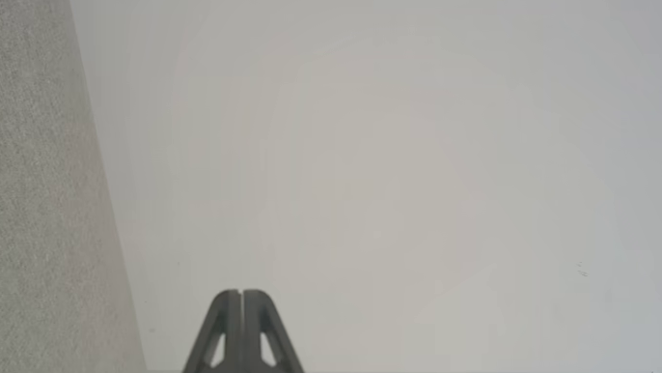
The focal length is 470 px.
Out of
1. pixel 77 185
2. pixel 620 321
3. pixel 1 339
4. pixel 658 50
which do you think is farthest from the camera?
pixel 620 321

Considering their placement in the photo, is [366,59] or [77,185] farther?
[366,59]

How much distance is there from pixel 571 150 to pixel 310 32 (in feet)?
0.909

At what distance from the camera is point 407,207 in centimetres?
54.1

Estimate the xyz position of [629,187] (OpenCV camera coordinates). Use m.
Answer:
(0.299, 0.004, 0.528)

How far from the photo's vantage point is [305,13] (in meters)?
0.467

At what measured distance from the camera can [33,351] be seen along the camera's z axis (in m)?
0.246

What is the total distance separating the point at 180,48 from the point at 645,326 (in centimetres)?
63.4

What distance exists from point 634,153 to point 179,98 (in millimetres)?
456

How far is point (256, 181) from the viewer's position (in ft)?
1.743

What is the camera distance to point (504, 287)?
0.574 m

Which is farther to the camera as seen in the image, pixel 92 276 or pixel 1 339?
pixel 92 276

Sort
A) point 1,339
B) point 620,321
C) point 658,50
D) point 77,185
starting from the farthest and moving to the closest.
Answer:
point 620,321, point 658,50, point 77,185, point 1,339

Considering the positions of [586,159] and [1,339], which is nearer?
[1,339]

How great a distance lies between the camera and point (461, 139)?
503 mm

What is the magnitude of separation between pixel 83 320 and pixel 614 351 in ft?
2.117

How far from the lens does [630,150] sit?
0.512 m

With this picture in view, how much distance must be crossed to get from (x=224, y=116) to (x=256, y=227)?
0.135 meters

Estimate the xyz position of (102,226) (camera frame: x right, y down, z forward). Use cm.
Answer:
(-21.2, 3.5, 41.4)

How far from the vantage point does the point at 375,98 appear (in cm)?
50.1

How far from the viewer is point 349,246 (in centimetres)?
57.3

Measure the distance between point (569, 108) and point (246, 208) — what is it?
1.097 ft

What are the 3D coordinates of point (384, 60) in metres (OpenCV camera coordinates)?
(0.048, -0.118, 0.486)
